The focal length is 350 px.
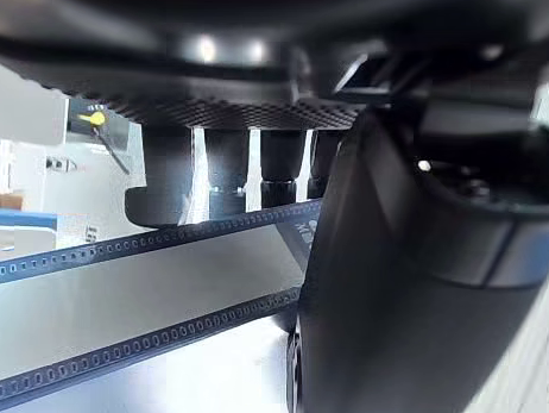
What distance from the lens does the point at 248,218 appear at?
11.3 centimetres

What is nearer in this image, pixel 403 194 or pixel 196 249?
pixel 403 194

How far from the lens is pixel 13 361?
2.83 inches

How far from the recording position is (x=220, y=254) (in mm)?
99

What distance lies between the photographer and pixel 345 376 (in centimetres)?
6.3

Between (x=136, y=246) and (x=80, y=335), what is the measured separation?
2.7 cm

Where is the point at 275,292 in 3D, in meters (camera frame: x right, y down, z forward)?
(0.000, 0.023, 0.093)

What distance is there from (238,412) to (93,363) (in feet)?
0.167

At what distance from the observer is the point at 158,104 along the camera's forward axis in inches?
2.77

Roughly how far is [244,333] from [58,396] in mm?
42

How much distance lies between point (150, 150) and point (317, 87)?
74 millimetres

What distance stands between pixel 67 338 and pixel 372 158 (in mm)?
75

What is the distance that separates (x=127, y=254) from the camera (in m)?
0.095

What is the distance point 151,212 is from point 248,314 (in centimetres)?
5.4

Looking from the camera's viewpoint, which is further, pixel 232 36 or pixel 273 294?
pixel 273 294

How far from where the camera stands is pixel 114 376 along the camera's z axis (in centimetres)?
7.6

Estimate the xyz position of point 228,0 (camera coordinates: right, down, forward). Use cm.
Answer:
(-0.6, -2.5, 4.4)

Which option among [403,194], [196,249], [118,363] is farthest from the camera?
[196,249]

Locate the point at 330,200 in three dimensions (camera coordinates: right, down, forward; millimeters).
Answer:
(9, -1, 61)

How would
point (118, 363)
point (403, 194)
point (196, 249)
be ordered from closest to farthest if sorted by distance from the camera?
point (403, 194) < point (118, 363) < point (196, 249)

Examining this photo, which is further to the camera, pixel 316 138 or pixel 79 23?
pixel 316 138

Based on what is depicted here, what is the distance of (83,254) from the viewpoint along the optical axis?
0.304 feet

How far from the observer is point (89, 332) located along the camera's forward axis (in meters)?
0.078
